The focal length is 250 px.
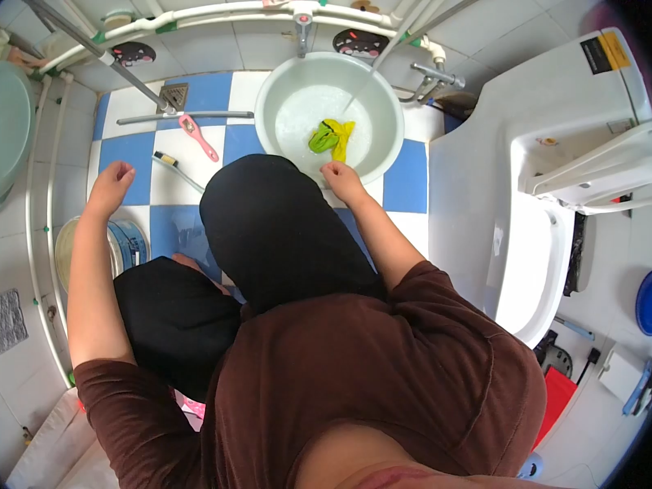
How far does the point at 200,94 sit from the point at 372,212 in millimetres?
656

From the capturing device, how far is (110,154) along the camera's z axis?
57.4 cm

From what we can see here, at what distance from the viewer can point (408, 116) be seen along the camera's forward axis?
2.441 feet

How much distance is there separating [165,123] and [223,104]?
20.0 centimetres

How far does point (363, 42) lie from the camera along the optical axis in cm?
48.6

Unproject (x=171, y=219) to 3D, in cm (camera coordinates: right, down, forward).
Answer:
(-47.9, -7.7, 67.3)

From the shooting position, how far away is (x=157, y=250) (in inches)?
26.13

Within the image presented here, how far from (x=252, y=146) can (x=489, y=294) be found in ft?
2.454

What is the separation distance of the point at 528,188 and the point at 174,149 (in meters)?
0.927

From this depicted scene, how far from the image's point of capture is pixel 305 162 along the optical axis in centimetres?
71.9

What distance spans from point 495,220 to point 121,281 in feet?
2.449

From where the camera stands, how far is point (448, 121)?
0.768m

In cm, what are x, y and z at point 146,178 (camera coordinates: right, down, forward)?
(-55.8, -20.8, 62.2)

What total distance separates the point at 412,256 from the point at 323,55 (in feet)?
1.888

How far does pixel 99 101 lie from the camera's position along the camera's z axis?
0.508 meters

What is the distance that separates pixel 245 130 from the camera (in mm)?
663

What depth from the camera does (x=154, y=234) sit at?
25.86 inches

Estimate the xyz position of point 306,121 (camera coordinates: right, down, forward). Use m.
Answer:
(-0.052, -0.365, 0.686)
